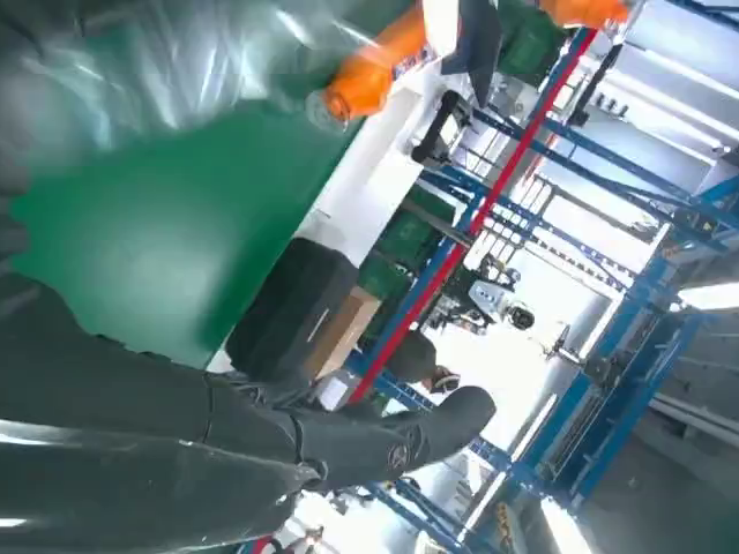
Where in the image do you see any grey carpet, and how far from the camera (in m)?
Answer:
Not in view
I need the actual distance from point <140, 152> to point <46, 249>, not the on-screen one.
Answer:
0.108 m
How far off is point <338, 100> from whoever took this picture?
Answer:
0.645 m
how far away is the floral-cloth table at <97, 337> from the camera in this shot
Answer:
Can't see any floral-cloth table
For the log: distance between point <337, 60> and the orange plastic bottles at <370, 73>?
Answer:
0.051 m
